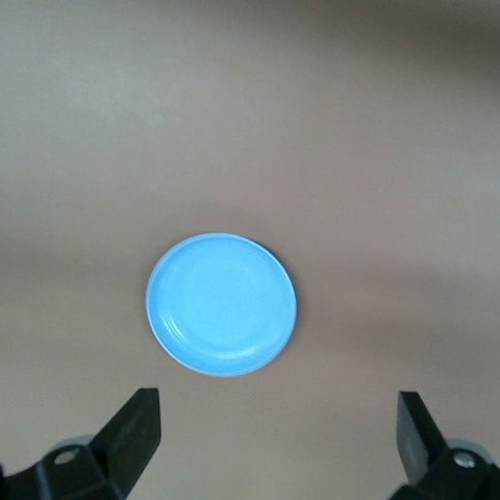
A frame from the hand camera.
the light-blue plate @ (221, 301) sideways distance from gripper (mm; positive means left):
+106
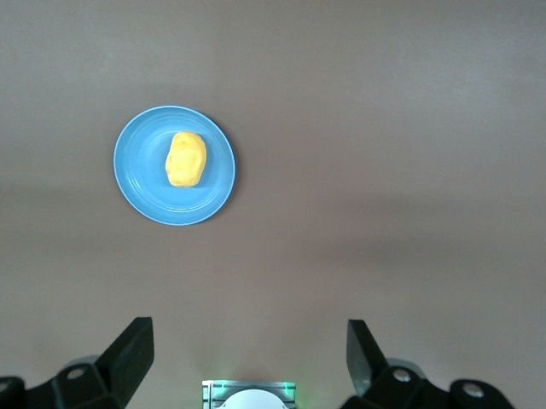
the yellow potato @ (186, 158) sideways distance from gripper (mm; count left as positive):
+123
